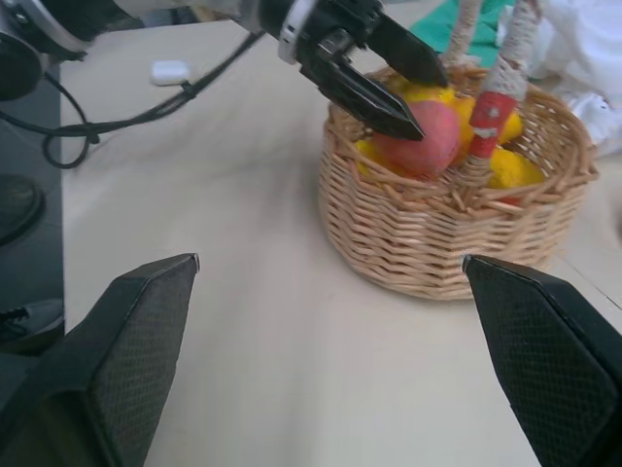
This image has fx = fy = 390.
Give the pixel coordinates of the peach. x=424, y=140
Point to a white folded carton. white folded carton not found
